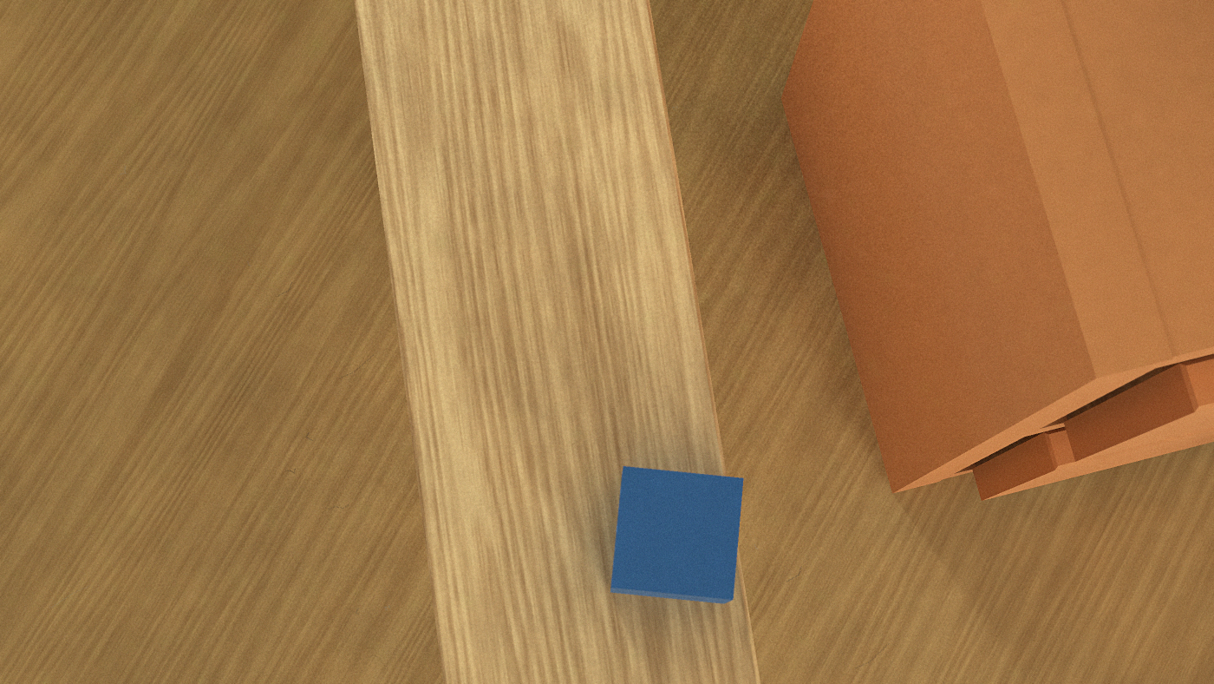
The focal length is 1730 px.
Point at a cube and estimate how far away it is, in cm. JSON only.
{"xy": [677, 535], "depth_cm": 42.3}
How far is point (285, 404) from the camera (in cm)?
65.6
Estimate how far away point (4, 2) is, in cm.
68.4
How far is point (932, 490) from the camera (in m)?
0.65
